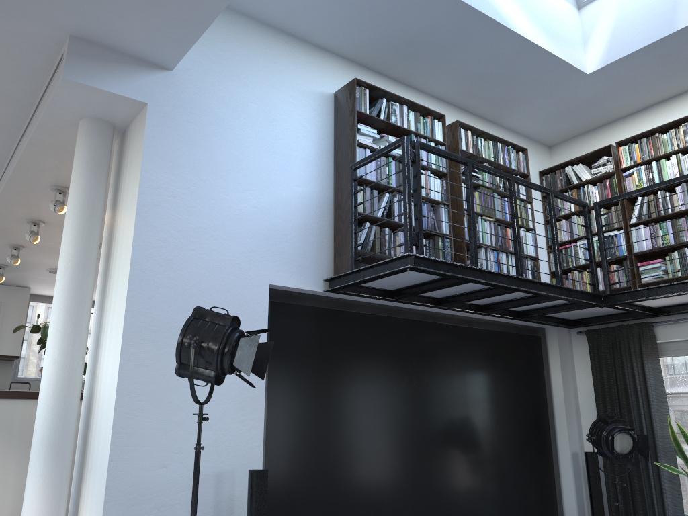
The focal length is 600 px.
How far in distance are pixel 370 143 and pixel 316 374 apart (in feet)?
6.01

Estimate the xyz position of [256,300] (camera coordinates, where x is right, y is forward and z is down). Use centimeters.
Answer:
(-60, 411, 46)

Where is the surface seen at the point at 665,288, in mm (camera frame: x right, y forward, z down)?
(2516, 4659, 426)

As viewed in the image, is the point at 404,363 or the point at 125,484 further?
the point at 404,363

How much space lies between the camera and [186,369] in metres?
3.07

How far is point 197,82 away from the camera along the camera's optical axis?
167 inches

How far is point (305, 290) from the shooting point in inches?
174

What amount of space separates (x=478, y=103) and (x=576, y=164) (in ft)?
4.48

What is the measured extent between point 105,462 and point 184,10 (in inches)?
104

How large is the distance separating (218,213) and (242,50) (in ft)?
4.43

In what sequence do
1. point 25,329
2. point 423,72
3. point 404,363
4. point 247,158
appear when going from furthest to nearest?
point 25,329
point 423,72
point 404,363
point 247,158

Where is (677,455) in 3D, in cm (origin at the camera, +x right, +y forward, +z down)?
(294, 526, 195)

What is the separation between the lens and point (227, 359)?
9.93 feet

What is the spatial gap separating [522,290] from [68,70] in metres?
3.44

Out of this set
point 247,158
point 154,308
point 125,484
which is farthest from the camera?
point 247,158

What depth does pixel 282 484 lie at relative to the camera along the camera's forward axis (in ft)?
13.2

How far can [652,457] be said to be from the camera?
5.25 meters

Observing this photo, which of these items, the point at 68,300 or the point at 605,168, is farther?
the point at 605,168

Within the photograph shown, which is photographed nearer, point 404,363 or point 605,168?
point 404,363

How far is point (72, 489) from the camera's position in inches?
148

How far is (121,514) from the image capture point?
3.28 meters

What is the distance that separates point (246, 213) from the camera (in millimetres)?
4227

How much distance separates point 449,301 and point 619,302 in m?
1.39
